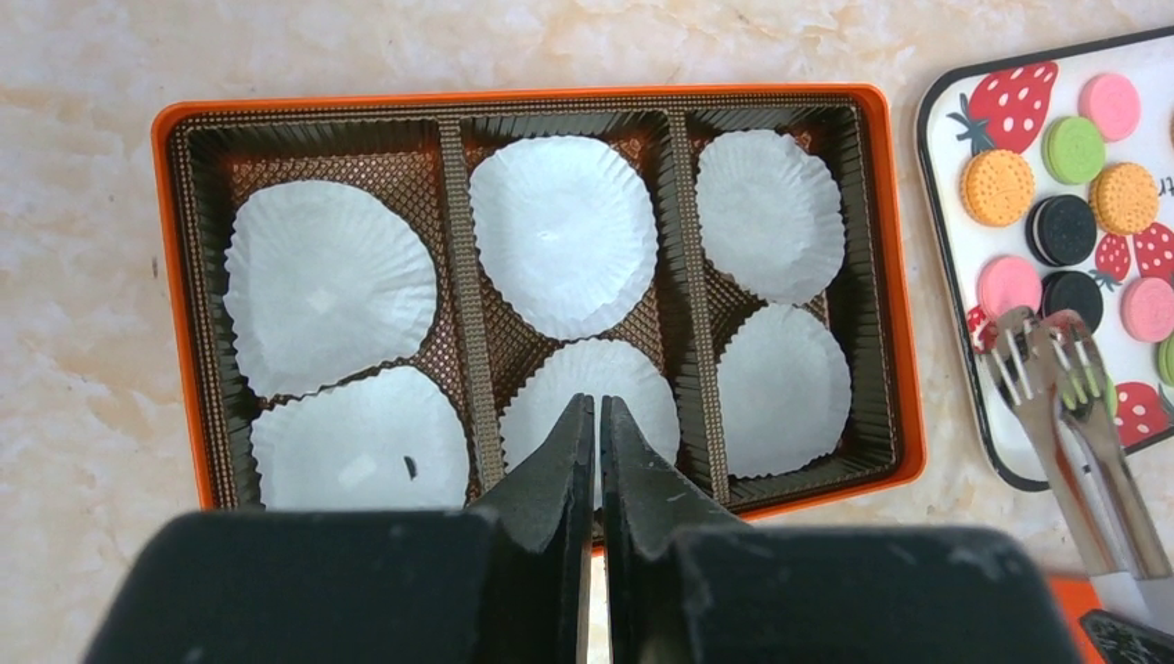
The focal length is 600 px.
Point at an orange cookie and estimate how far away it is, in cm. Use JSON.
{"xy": [996, 173], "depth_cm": 36.7}
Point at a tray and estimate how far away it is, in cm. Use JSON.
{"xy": [1135, 56], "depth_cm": 40.4}
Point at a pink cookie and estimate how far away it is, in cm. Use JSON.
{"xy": [1111, 103], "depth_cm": 39.8}
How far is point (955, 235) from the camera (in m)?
0.371
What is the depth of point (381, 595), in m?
0.031
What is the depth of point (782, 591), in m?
0.031
